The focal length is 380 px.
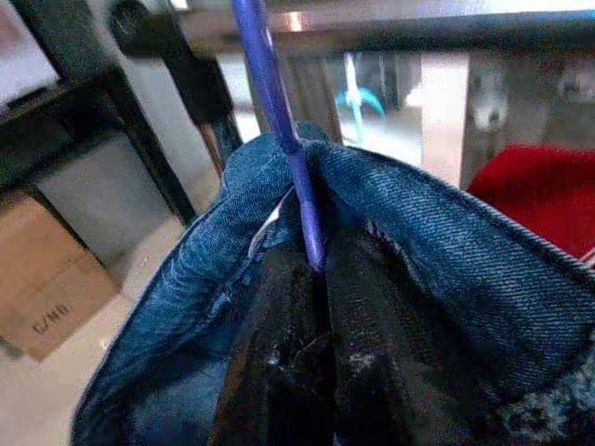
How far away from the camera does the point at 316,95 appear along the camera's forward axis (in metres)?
0.886

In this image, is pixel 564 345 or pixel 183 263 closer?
pixel 564 345

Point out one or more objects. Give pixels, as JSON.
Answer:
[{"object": "purple hanger", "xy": [278, 121]}]

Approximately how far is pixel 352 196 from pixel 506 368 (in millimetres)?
47

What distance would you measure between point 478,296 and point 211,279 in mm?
69

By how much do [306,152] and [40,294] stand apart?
128.0 centimetres

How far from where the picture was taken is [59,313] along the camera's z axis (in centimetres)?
115.5

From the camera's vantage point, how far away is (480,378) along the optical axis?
0.074 m

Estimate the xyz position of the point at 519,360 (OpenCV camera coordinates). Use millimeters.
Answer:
(42, 28, 72)

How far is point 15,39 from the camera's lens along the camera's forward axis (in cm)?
88.5

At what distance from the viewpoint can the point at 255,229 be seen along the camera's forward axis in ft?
0.343

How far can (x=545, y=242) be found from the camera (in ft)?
0.222

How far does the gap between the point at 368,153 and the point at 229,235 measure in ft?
0.142

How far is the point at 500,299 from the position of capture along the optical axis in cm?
7.2

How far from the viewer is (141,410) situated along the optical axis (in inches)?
4.65

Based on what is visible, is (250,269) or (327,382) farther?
(250,269)

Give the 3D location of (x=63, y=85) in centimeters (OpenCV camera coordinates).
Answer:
(-62.2, -34.7, 98.7)

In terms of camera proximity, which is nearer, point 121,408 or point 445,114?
point 121,408
